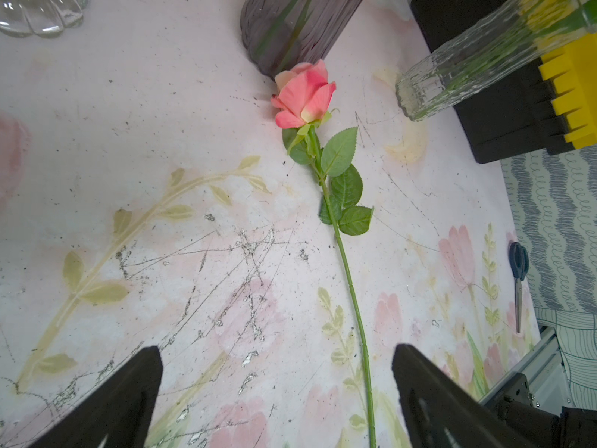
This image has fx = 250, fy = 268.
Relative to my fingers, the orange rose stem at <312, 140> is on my right.
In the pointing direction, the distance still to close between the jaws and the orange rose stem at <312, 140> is 22.9 centimeters.
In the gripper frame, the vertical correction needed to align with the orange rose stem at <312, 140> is 3.2 centimeters up.
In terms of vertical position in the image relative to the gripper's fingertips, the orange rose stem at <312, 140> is further up.
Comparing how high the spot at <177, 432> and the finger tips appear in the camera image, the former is lower.
